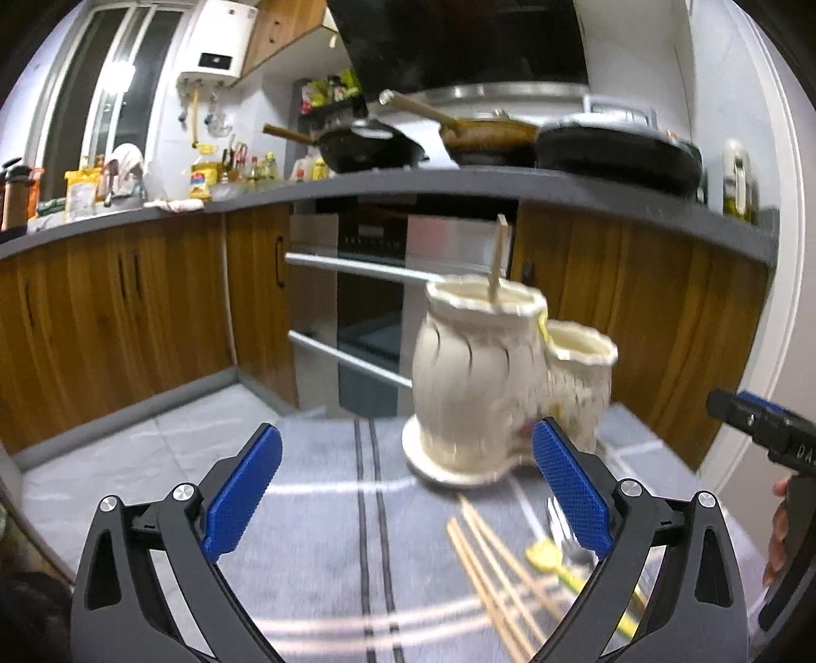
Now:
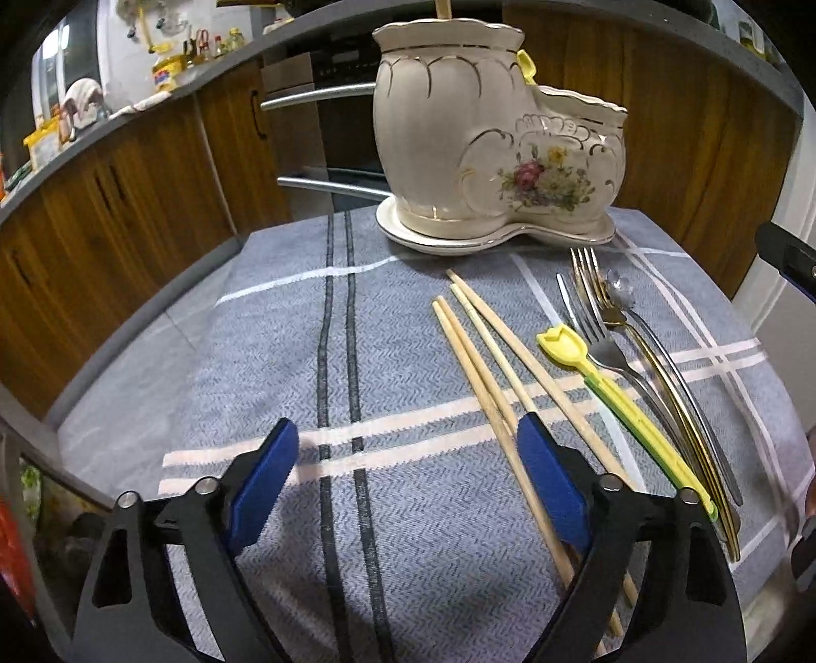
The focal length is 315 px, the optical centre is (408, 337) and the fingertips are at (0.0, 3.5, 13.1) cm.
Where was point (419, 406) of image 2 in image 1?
[437, 603]
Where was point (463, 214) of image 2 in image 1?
[477, 456]
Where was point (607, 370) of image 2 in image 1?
[577, 569]
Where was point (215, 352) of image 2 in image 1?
[263, 541]
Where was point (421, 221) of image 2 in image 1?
[442, 454]
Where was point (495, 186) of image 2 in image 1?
[505, 438]
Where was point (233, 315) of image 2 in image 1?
[277, 510]
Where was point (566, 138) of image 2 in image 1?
[565, 395]
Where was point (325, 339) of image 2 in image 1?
[365, 553]
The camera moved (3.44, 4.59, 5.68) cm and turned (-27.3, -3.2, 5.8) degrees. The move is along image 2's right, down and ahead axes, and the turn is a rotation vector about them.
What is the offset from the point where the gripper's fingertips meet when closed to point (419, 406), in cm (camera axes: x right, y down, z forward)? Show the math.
In image 1: (437, 603)
Lens distortion: too large to triangulate
Depth by eye ≈ 13.4 cm
Right of the camera = (x - centre x) * depth / focal length = (419 - 408) * 13.4 / 315 = 0.5 cm
Down from the camera = (y - centre y) * depth / focal length = (406 - 337) * 13.4 / 315 = 2.9 cm
Offset = (right, down, depth) - fingertips = (0.5, 2.9, 13.4) - (0.0, 3.5, 13.1) = (0.5, -0.6, 0.3) cm
If I closed now, would that point be between the fingertips? yes
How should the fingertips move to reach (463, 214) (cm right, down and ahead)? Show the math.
In image 1: (477, 456)
Lens distortion: too large to triangulate
Depth by eye ≈ 17.1 cm
Right of the camera ≈ 3.2 cm
Down from the camera ≈ -7.1 cm
Offset = (right, down, depth) - fingertips = (3.2, -7.1, 17.1) - (0.0, 3.5, 13.1) = (3.2, -10.6, 4.0) cm
If I closed now, would that point be between the fingertips? no
